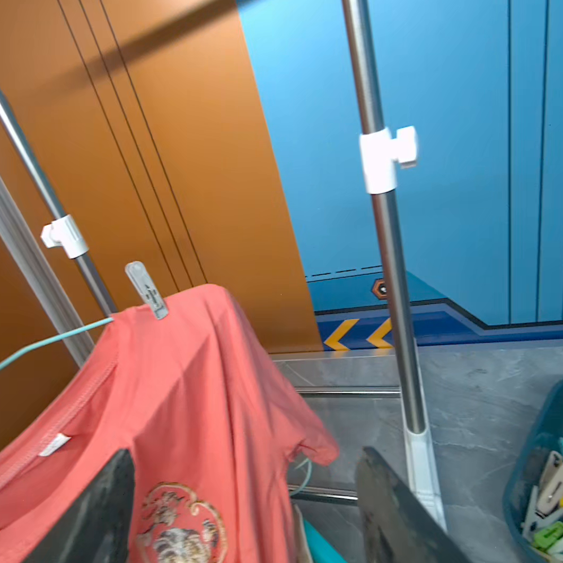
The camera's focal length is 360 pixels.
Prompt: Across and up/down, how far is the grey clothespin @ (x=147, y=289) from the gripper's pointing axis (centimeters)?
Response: Move the gripper 9 centimeters to the left and 8 centimeters down.

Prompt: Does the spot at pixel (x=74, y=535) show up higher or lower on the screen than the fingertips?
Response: In the 2D image, the spot at pixel (x=74, y=535) appears lower than the fingertips.

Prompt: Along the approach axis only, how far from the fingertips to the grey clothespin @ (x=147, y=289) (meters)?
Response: Approximately 0.23 meters.

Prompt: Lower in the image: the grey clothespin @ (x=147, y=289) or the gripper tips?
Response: In the image, the gripper tips appear lower than the grey clothespin @ (x=147, y=289).

